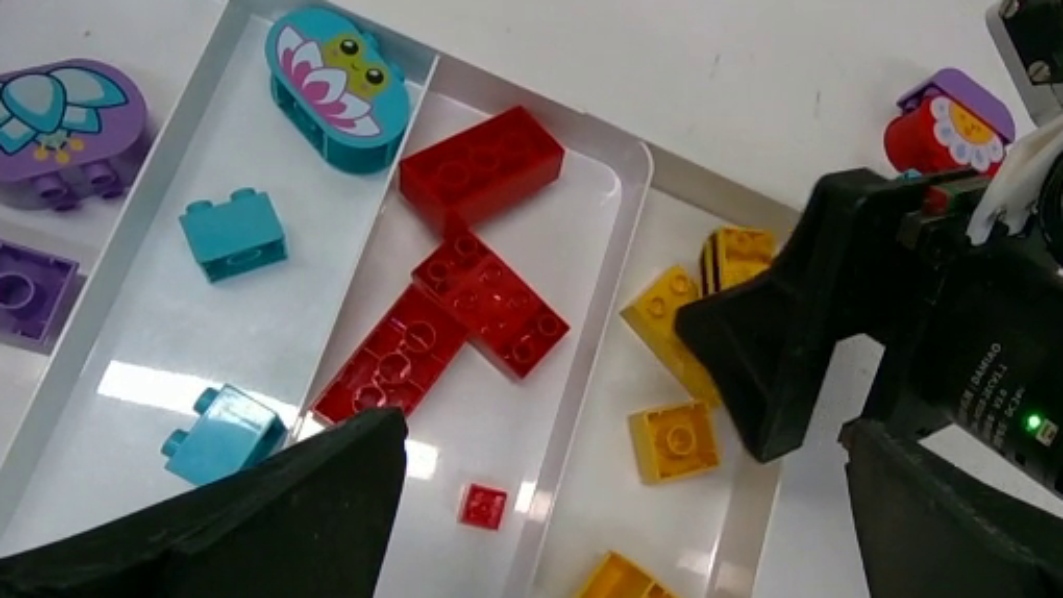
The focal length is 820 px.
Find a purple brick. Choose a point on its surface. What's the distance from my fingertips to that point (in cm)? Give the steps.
Where the fingertips would meet: pixel (620, 432), depth: about 14.9 cm
Purple brick: pixel (32, 286), depth: about 28.0 cm
Forward = object depth - fingertip depth = 28.0 - 14.9 = 13.1 cm
Right of the fingertips: about -20.9 cm
Down from the fingertips: about -3.5 cm
Straight-line distance = sqrt(forward^2 + right^2 + down^2) = sqrt(13.1^2 + (-20.9)^2 + (-3.5)^2) = 24.9 cm
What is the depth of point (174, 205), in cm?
32.2
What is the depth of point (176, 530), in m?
0.088
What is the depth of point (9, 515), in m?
0.284
